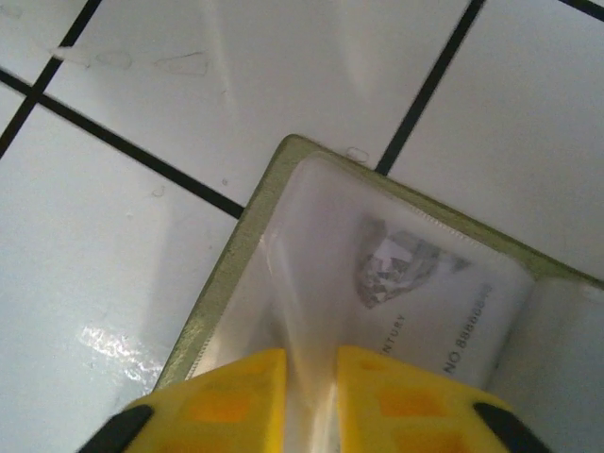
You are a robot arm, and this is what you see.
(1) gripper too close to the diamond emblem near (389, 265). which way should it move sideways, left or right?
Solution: Left.
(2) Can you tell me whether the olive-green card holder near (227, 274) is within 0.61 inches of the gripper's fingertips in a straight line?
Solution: No.
